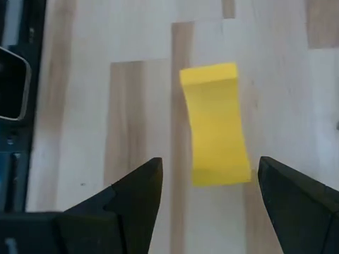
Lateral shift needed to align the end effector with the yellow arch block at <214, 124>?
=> right 0.4 centimetres
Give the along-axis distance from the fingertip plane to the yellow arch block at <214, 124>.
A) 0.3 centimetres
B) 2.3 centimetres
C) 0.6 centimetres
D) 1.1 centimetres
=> B
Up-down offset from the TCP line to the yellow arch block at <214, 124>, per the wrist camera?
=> up 1.4 centimetres
